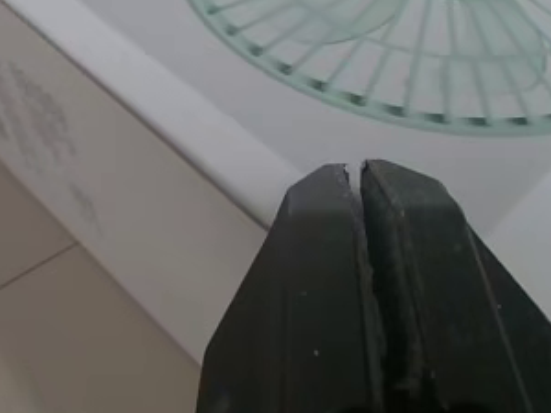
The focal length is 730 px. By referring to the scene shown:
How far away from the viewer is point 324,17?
12.6cm

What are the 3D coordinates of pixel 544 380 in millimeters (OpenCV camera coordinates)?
(23, 15, 62)

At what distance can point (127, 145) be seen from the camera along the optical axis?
125mm

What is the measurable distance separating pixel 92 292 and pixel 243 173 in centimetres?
9.8

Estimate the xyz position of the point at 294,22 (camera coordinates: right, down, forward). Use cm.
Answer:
(0.3, -3.2, 12.5)

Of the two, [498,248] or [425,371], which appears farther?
[498,248]

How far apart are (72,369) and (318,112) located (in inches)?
3.96

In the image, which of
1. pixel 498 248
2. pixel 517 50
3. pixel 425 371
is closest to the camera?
pixel 425 371

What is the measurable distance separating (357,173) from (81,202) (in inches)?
3.34

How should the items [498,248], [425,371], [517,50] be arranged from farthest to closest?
[517,50], [498,248], [425,371]

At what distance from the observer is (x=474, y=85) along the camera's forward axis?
0.117 m

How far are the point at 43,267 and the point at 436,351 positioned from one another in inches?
6.00

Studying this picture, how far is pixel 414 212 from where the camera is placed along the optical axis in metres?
0.082

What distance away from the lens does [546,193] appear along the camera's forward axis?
10.5cm

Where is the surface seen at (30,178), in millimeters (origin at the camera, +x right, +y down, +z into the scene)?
(-64, -8, 196)

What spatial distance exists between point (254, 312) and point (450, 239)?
24mm

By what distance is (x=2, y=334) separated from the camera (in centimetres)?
18.4

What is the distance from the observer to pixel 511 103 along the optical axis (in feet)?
0.377

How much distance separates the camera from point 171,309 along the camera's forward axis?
0.532 ft

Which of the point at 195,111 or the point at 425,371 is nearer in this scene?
the point at 425,371

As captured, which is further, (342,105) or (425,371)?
(342,105)

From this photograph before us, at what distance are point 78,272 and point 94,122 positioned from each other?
0.242 feet

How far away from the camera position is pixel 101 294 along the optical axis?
190mm
